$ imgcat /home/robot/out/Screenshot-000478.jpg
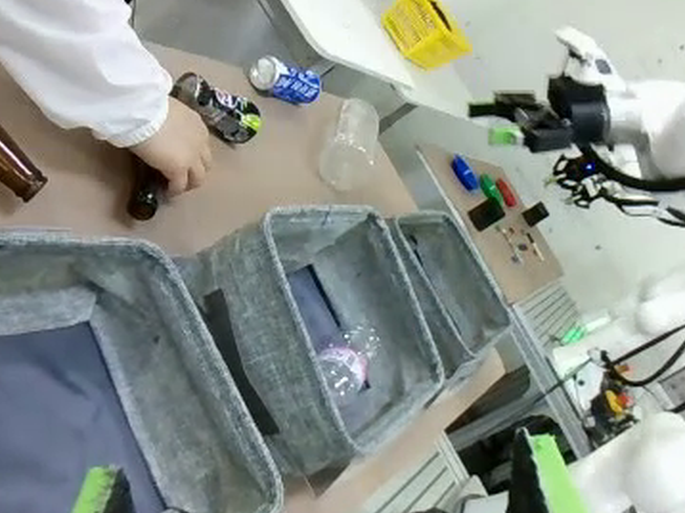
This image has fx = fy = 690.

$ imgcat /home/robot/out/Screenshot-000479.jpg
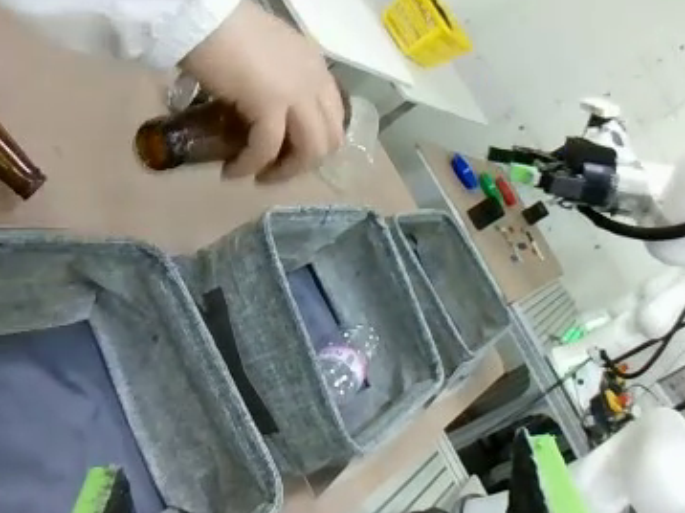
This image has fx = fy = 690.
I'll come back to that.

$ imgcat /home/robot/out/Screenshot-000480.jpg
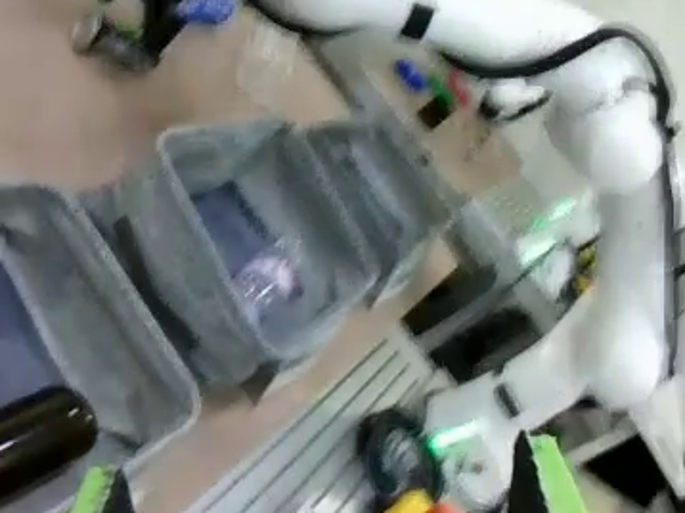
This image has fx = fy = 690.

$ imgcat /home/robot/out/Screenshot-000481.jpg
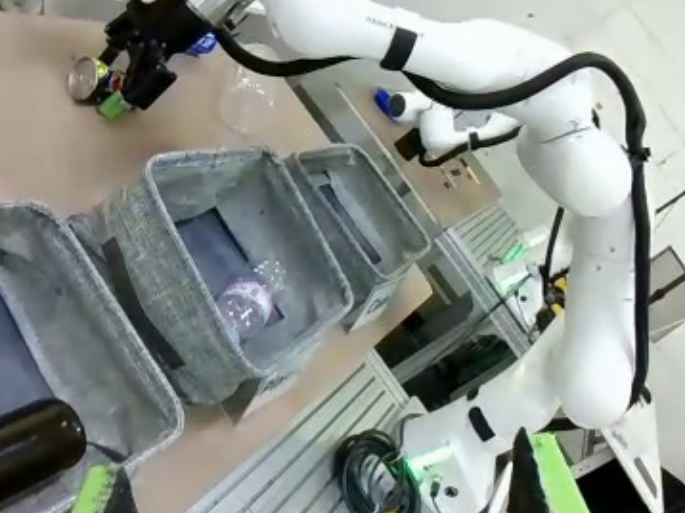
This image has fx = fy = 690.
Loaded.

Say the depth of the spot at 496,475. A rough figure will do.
Around 46 inches.

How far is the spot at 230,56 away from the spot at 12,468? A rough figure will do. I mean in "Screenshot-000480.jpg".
Just about 30 inches.

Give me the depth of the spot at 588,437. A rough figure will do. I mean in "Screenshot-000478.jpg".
The spot at 588,437 sits about 79 inches away.

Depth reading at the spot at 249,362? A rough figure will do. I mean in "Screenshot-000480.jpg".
Estimated at 22 inches.

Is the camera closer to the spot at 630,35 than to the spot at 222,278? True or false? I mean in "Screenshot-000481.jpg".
false

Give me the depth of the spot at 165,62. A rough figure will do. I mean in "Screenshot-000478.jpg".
Around 32 inches.

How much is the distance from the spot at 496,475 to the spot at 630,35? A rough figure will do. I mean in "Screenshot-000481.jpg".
The distance is about 102 inches.

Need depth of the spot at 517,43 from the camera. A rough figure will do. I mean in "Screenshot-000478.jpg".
I'd say 130 inches.

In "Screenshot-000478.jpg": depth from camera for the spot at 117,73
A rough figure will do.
I'd estimate 19 inches.

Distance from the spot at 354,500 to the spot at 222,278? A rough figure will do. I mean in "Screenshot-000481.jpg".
Around 15 inches, point to point.

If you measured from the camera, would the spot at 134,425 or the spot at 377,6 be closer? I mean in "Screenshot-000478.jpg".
I'd say the spot at 134,425.

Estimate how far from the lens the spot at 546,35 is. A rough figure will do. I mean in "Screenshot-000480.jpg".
27 inches, roughly.

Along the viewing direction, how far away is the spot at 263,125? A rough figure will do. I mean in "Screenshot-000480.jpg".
Roughly 29 inches from the viewpoint.

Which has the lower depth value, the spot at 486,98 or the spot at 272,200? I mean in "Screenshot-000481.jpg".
the spot at 486,98

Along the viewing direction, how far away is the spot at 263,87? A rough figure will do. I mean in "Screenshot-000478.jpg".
Looks like 38 inches.

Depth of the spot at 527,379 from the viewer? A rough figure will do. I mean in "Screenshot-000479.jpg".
82 inches, roughly.

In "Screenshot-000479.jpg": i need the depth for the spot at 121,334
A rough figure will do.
20 inches.

